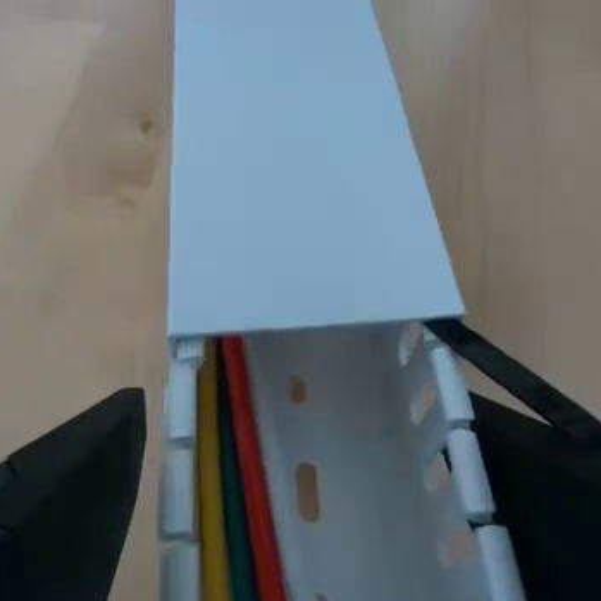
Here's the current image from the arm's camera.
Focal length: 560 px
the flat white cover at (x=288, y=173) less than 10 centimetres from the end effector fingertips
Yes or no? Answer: Yes
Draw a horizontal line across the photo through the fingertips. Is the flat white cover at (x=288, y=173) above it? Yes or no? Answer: Yes
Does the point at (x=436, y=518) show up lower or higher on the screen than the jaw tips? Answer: Lower
